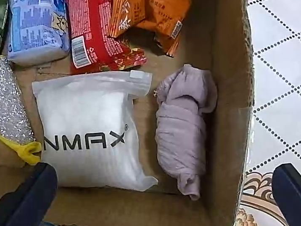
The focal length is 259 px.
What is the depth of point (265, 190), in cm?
25.1
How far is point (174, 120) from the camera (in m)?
0.216
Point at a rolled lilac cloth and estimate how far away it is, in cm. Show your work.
Location: (184, 125)
Opposite edges: (173, 178), (191, 65)
Size in pixels = √((191 − 173)² + (178 − 65)²) = 114 px
True size ≈ 9.7 cm
Distance from the camera = focal length × true size ÷ size in pixels = 259 × 9.7 ÷ 114 = 22.0 cm
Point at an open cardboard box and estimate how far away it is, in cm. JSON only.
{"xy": [229, 7], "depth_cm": 20.3}
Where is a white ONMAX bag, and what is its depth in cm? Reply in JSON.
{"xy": [90, 129], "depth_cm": 19.7}
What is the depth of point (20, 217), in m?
0.074
